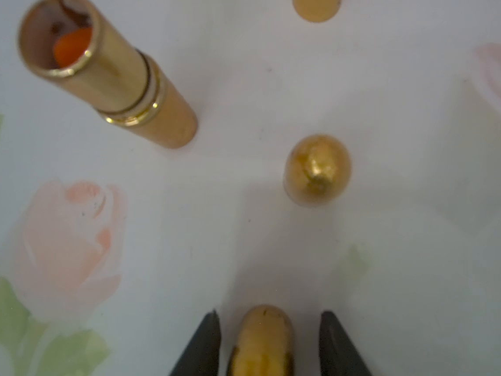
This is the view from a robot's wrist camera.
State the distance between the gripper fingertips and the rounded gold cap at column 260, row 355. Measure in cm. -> The rounded gold cap at column 260, row 355 is 2.0 cm away.
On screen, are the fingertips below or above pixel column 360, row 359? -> In the photo, the fingertips are above pixel column 360, row 359.
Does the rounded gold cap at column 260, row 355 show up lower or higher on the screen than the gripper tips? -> The rounded gold cap at column 260, row 355 is lower in the picture.
